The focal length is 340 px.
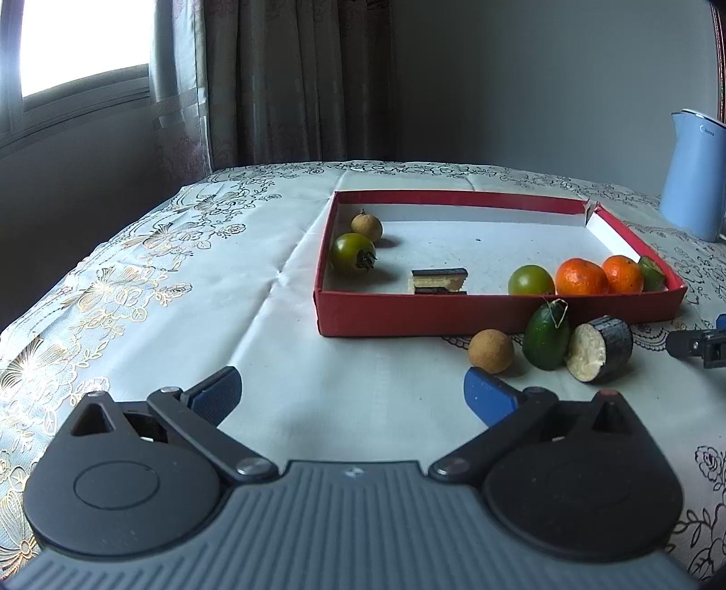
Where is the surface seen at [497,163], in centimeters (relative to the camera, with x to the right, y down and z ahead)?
(52.6, -45.1, 109.6)

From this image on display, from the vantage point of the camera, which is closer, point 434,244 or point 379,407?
point 379,407

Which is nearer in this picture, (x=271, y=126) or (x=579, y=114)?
(x=271, y=126)

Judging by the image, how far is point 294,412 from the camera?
0.529ft

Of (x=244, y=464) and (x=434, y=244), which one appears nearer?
(x=244, y=464)

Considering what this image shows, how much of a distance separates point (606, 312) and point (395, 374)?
0.155m

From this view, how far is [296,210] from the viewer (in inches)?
15.67

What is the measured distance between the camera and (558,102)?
0.861 meters

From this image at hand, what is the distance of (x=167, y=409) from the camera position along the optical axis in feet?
0.265

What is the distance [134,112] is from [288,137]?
0.405 meters

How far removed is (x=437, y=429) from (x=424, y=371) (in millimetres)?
40

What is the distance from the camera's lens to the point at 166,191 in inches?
27.07

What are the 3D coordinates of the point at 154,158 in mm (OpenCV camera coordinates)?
(-481, -311, 672)

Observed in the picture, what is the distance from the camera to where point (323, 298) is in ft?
0.625

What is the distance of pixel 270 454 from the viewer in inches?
5.48

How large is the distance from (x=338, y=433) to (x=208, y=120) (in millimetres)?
685

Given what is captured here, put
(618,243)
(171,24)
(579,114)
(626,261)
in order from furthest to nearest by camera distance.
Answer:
1. (579,114)
2. (171,24)
3. (618,243)
4. (626,261)

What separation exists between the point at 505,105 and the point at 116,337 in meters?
1.246

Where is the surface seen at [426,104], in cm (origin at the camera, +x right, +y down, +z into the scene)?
(27.6, -69.6, 113.2)

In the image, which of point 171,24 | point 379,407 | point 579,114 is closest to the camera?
point 379,407

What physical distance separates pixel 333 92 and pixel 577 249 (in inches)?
32.55

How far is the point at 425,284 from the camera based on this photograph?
0.649 feet

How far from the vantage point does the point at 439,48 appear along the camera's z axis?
0.994 meters
